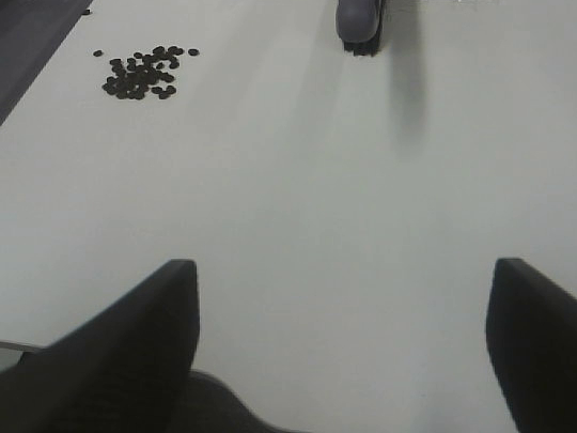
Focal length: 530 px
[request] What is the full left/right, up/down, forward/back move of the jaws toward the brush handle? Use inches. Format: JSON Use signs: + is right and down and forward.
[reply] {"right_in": 0.6, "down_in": -1.6, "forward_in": 10.1}
